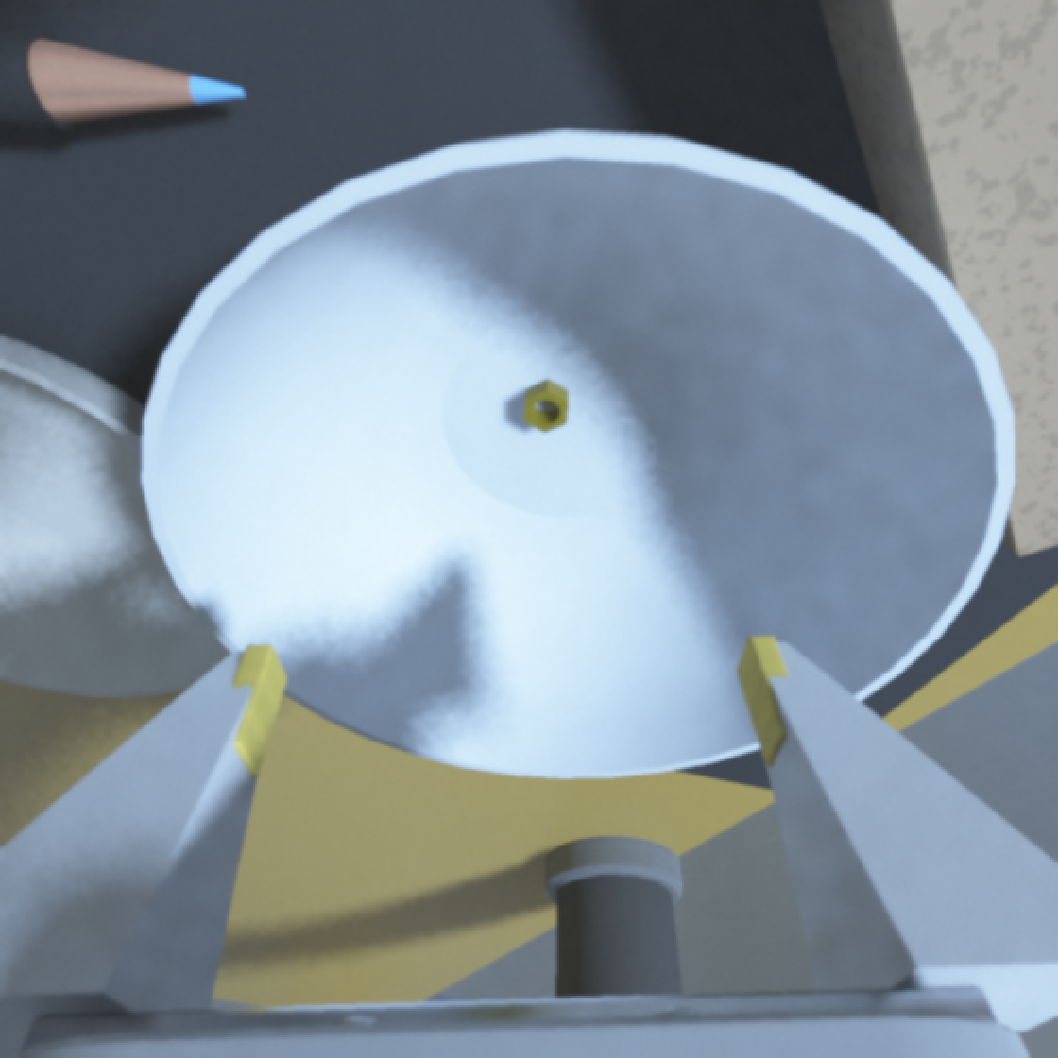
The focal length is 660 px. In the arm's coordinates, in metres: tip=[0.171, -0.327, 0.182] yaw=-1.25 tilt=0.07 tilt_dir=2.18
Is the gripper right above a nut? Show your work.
Nut: at (546, 393)
Spot straight below the gripper: (529, 424)
Gap right in the picture ≈ 0.005 m
Gap up in the picture ≈ 0.010 m
Picture right, in the arm's axes = (cos(yaw), sin(yaw)) = (cos(-1.25), sin(-1.25)) = (0.315, -0.949)
Picture up, in the arm's axes = (-sin(yaw), cos(yaw)) = (0.949, 0.315)
Move = gap right · picture right + gap up · picture up = 0.005 · (0.315, -0.949) + 0.010 · (0.949, 0.315) = (0.011, -0.002) m
Goal = tip + move = (0.171, -0.327) + (0.011, -0.002) = (0.182, -0.329) m
Distance to move = √(0.011² + (-0.002)²) = 0.011 m
Lined up (within 0.02 m)? 0.011 < 0.02, so yes
